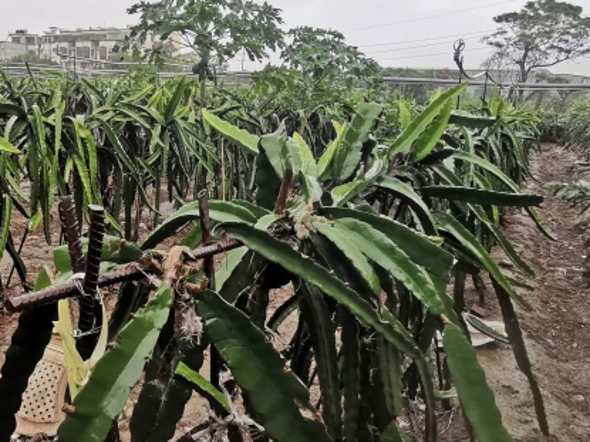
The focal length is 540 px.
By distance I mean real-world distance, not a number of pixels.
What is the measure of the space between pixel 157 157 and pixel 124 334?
2075 millimetres

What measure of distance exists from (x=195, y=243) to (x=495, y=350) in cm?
212

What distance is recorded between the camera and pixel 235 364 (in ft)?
1.63

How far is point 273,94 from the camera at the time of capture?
11.9ft

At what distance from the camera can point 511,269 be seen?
11.9 feet

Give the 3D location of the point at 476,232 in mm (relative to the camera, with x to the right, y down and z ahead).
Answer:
(733, 48, 2450)

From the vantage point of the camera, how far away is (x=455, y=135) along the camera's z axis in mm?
2270

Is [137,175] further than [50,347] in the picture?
Yes

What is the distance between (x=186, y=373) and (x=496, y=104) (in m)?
3.30

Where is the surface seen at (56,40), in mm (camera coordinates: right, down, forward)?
(-6246, -4747, 13325)

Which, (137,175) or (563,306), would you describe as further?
(563,306)

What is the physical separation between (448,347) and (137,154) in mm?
2362

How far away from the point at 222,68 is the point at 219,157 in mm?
577

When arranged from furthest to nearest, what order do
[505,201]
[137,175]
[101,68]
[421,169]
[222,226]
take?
[101,68], [137,175], [421,169], [505,201], [222,226]

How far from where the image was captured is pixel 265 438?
78 cm

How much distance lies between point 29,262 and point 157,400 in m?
2.60

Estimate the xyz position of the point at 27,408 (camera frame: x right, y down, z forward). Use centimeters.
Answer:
(-74, 52, 138)

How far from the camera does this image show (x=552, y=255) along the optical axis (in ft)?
14.6

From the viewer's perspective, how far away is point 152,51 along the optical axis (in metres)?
2.96

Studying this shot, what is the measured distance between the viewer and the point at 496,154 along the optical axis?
295cm

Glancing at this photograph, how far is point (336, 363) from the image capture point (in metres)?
0.70

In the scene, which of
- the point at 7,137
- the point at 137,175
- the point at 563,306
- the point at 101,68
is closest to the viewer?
the point at 7,137

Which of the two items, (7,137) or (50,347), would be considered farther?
(7,137)
